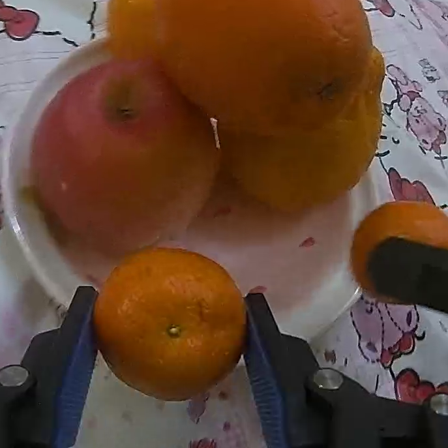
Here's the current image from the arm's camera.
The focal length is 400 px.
If I'm looking into the lens and want the big orange @ (x=265, y=30) moved next to the apple @ (x=124, y=154), do I move it to my right or left?
=> right
In a selfie-style mirrored version of this photo, is the apple @ (x=124, y=154) on the left side?
=> no
In 'the mandarin @ (x=170, y=323) is ___ the camera than the apple @ (x=124, y=154)', which phrase, closer to or farther from, would make the sentence wrong?
=> farther from
If a sonar at the camera pinged, whose echo would come back last, the mandarin @ (x=170, y=323) or the apple @ (x=124, y=154)?
=> the apple
If a tool must reach the mandarin @ (x=170, y=323) from the side facing the big orange @ (x=265, y=30), is that right or left, from the camera's view?
=> right
Turn the image a quarter turn counterclockwise. Which of the mandarin @ (x=170, y=323) or the big orange @ (x=265, y=30) would then be further left?
=> the big orange
